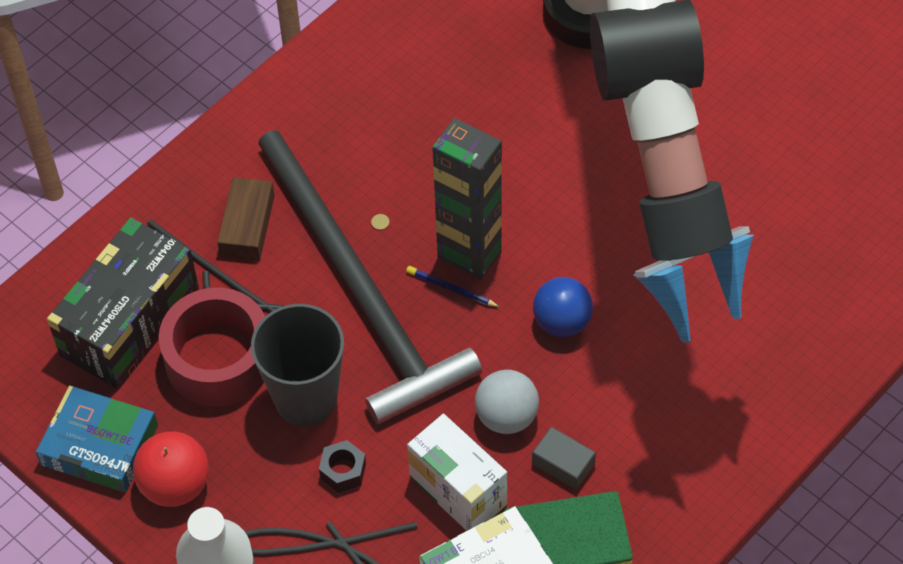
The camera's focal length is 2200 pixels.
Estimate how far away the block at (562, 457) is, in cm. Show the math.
Real span ≈ 5.3 cm
Edge pixels: (539, 443), (588, 472)
Apparent span = √((588 - 539)² + (472 - 443)²) = 57 px
Depth = focal length × real span / apparent span = 2200 × 5.3 / 57 = 204.6 cm
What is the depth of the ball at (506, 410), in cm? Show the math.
Real span ≈ 5.7 cm
Edge pixels: (506, 370), (506, 433)
Apparent span = 433 - 370 = 63 px
Depth = focal length × real span / apparent span = 2200 × 5.7 / 63 = 199.0 cm
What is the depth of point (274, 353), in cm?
203.0
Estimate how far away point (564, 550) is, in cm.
195.2
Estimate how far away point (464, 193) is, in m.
2.02
